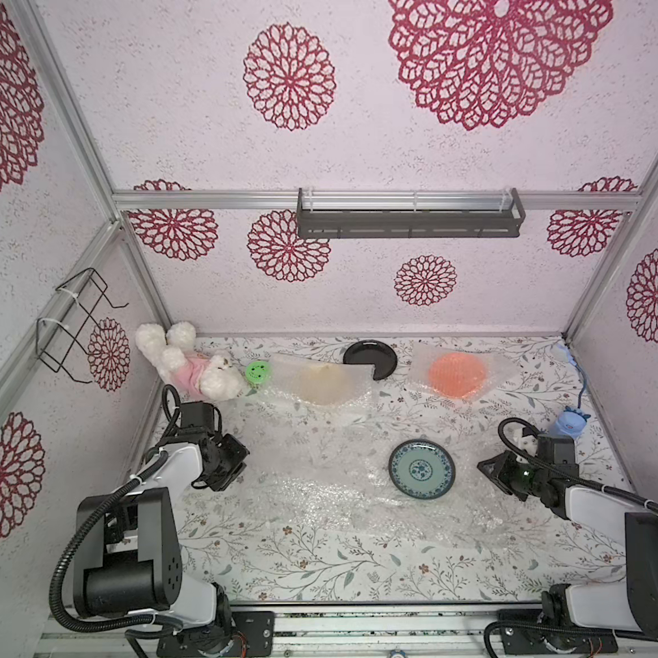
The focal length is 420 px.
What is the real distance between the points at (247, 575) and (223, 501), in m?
0.17
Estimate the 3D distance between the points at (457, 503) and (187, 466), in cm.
56.9
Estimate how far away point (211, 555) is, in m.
0.84
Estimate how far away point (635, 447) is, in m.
1.01
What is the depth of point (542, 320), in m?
1.25
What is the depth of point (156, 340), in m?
1.07
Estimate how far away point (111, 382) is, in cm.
97.7
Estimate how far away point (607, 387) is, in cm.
112.5
